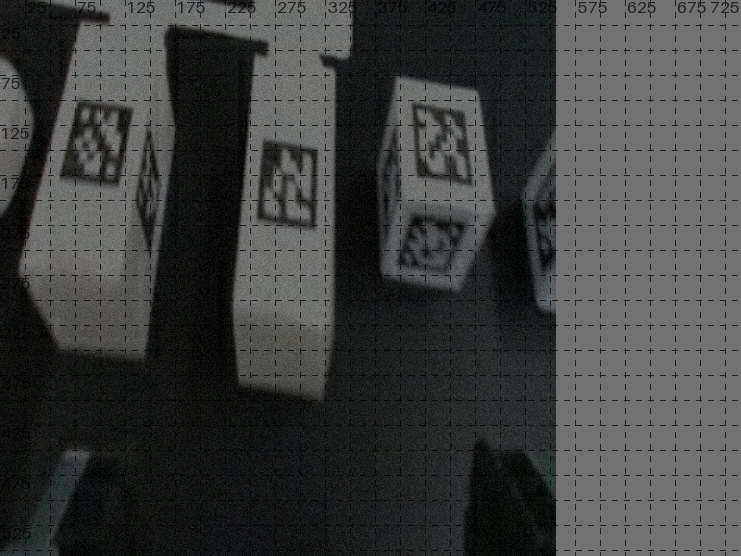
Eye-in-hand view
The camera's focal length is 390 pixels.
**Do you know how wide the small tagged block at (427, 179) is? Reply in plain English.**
That'd be about 1.6 in.

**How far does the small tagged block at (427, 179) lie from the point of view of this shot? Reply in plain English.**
It's about 5.3 in away.

